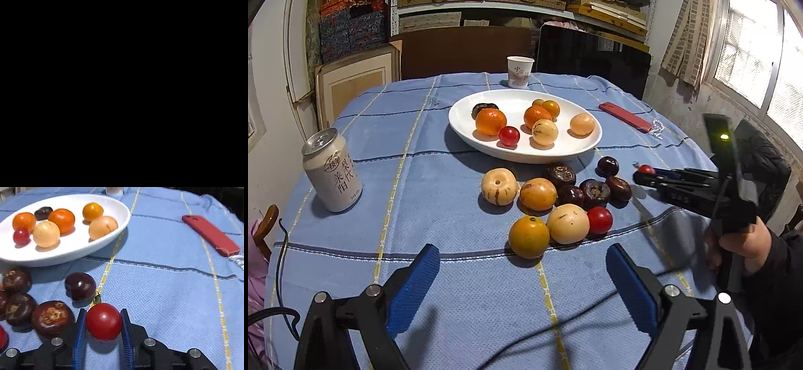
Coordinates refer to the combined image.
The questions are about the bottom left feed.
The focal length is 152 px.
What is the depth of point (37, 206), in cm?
31.4
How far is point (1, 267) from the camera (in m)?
0.21
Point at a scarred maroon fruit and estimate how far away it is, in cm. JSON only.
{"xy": [53, 316], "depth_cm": 12.7}
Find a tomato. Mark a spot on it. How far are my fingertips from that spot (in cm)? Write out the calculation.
Where the fingertips would meet: at (105, 317), depth ≈ 12.9 cm
Tomato: at (104, 322), depth ≈ 10.7 cm
Forward = object depth − fingertip depth = 10.7 − 12.9 = -2.2 cm
Right of the fingertips ≈ -0.1 cm
Down from the fingertips ≈ -0.2 cm
Total distance = √(forward² + right² + down²) = √((-2.2)² + (-0.1)² + (-0.2)²) = 2.2 cm
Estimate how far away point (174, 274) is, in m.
0.19
